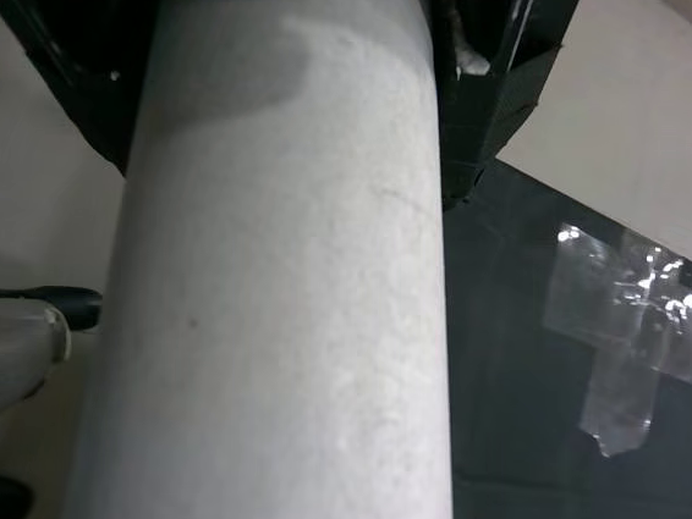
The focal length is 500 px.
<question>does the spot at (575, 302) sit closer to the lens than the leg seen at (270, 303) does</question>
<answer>nope</answer>
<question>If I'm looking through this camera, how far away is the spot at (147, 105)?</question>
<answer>approximately 0.060 m</answer>
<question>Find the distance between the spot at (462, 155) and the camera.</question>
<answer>approximately 0.072 m</answer>
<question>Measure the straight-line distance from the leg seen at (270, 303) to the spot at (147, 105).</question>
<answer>approximately 0.030 m</answer>
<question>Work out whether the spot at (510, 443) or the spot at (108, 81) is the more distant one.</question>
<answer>the spot at (510, 443)</answer>
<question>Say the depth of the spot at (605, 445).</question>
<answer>approximately 0.296 m</answer>
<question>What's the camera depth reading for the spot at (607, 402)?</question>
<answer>approximately 0.298 m</answer>
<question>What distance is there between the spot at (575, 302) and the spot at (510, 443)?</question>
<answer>approximately 0.091 m</answer>
